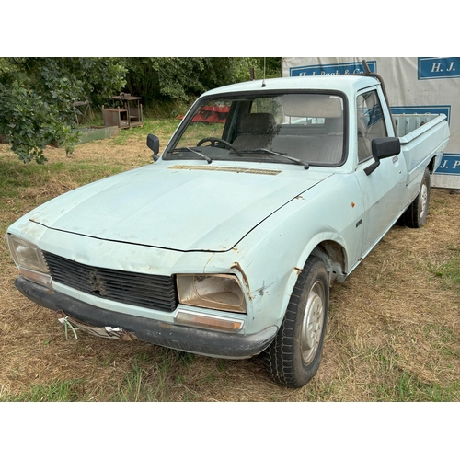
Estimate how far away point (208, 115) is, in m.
3.95
